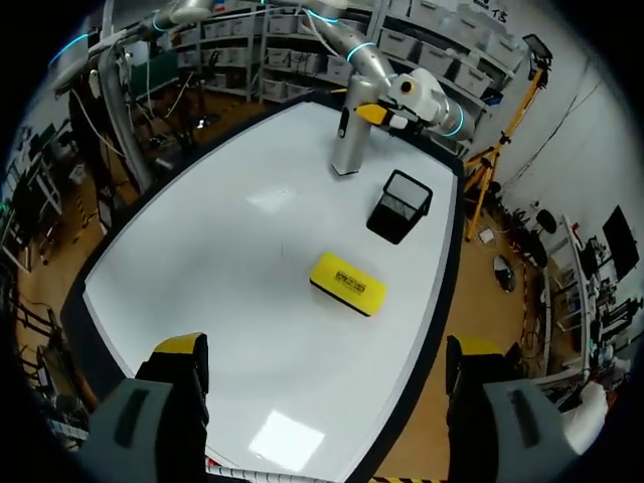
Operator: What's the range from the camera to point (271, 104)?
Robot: The camera is separated from point (271, 104) by 84 in.
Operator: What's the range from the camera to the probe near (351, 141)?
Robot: The camera is separated from the probe near (351, 141) by 13 in.
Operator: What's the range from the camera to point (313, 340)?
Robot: The camera is separated from point (313, 340) by 11 in.
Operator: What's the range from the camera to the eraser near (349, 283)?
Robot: The camera is separated from the eraser near (349, 283) by 12 in.
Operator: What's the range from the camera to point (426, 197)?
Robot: The camera is separated from point (426, 197) by 13 in.
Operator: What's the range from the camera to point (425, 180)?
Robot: The camera is separated from point (425, 180) by 20 in.
